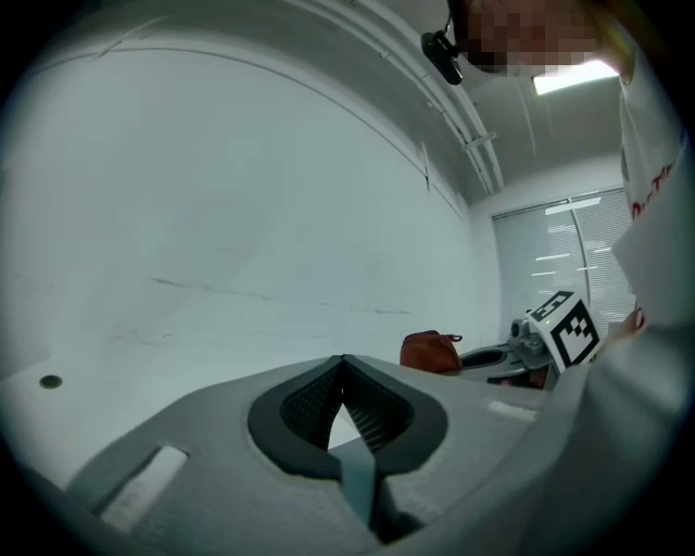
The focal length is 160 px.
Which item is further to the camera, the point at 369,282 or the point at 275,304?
the point at 369,282

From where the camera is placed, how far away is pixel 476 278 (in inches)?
68.83

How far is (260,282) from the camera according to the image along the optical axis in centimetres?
43.6

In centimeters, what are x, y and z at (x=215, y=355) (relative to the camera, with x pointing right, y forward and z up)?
(-34.8, 33.9, -21.1)

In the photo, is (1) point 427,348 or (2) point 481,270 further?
(2) point 481,270

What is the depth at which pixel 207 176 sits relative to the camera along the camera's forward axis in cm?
35.8

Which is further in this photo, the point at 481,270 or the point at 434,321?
the point at 481,270

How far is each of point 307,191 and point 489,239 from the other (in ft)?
7.79

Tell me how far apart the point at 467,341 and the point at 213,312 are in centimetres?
200.6

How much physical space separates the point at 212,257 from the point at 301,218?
30.2 cm

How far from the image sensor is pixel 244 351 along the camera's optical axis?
1.268 ft

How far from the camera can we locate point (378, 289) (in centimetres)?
70.8

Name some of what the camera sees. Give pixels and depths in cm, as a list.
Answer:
- brown pouch [431, 351]: 17.8 cm

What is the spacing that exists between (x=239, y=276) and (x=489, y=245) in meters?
2.58

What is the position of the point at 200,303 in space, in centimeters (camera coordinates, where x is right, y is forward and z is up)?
(-37.9, 33.7, -7.1)

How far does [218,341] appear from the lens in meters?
0.35

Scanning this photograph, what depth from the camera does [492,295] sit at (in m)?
1.62

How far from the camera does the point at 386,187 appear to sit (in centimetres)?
83.5
